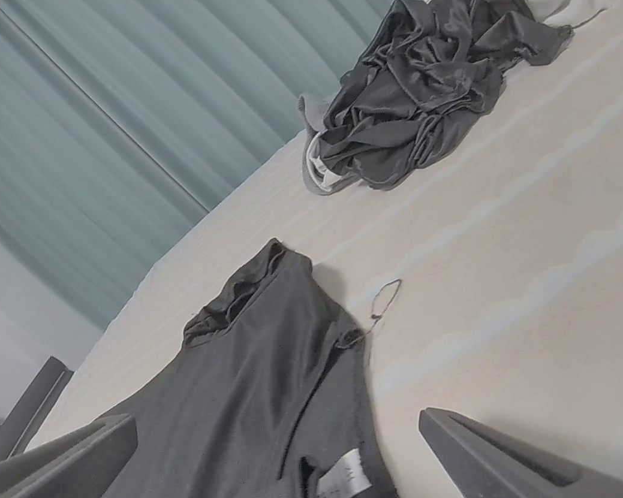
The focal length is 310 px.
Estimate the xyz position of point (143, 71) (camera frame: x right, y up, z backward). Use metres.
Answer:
(-0.843, 0.935, -1.336)

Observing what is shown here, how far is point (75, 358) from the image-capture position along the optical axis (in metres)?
1.981

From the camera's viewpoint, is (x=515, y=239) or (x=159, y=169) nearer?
(x=515, y=239)

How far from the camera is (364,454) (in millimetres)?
124

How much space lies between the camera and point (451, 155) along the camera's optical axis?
0.894 ft

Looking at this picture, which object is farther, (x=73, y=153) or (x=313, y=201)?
(x=73, y=153)

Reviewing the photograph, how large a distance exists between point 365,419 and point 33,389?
260.4 cm

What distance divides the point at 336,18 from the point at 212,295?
143.8 cm

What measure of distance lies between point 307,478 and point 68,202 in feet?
7.450

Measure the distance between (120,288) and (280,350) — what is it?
233.0 cm

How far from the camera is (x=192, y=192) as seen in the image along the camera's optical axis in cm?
168.4

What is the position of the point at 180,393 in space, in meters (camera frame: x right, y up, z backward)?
(-0.127, -0.143, -0.270)

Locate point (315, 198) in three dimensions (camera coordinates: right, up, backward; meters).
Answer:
(0.006, 0.073, -0.449)

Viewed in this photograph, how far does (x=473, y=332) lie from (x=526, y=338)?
0.026 meters

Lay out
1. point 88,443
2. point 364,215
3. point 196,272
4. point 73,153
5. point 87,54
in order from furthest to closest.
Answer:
point 73,153 → point 87,54 → point 196,272 → point 364,215 → point 88,443

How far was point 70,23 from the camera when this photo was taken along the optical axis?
113.3 cm

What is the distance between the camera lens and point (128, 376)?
17.95 inches

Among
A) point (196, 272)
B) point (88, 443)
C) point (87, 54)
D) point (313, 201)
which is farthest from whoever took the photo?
point (87, 54)

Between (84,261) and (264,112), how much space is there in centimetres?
169.0

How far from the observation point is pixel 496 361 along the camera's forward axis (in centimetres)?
12.1

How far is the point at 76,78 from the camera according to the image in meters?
1.296

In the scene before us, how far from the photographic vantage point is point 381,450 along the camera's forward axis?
124 millimetres
